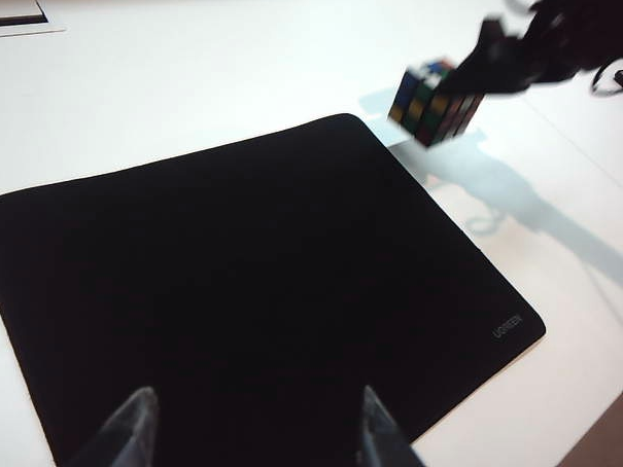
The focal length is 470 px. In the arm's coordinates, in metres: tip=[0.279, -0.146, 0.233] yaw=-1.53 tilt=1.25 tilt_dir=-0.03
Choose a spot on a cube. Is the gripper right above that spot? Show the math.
Cube: pixel (435, 100)
Where the gripper would land: below the image
Error right in the image ~ 0.153 m
Error up in the image ~ 0.333 m
Image right, in the arm's axes = (cos(yaw), sin(yaw)) = (cos(-1.53), sin(-1.53)) = (0.041, -0.999)
Image up, in the arm's axes = (-sin(yaw), cos(yaw)) = (0.999, 0.041)
Move = error right * image right + error up * image up = 0.153 * (0.041, -0.999) + 0.333 * (0.999, 0.041) = (0.339, -0.139) m
Target = tip + move = (0.279, -0.146) + (0.339, -0.139) = (0.618, -0.285) m
Distance to move = sqrt(0.339**2 + (-0.139)**2) = 0.366 m
Lined up (within 0.02 m)? 0.366 >= 0.02, so no
